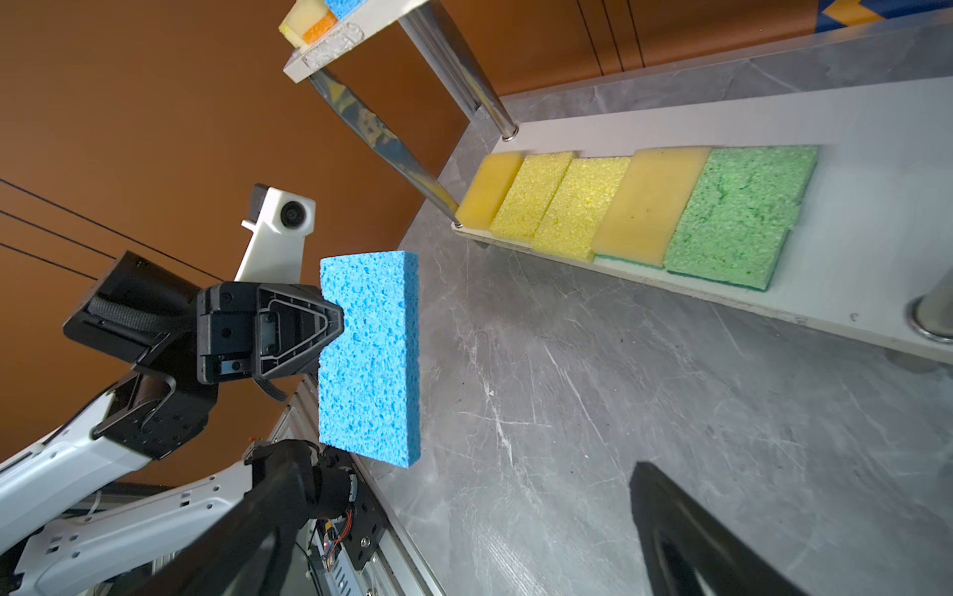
To push the green sponge at 742,209 away from the blue sponge at 369,373, which side of the green sponge at 742,209 does my hand go on, left or right, from the camera's view? -> Left.
On a centred gripper, which side is a bumper pad against the green sponge at 742,209 least needed, left or right? -> Left.
In standard image coordinates, where y grows downward, which of the green sponge at 742,209 or the blue sponge at 369,373 has the larger y value? -> The blue sponge.
